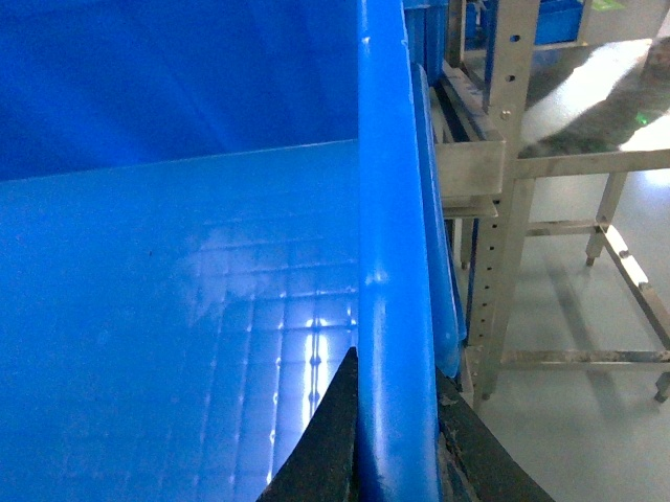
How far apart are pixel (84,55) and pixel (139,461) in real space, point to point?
~24.4 cm
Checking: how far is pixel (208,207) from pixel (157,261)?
~5.3 cm
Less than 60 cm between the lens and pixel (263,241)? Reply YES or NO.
YES
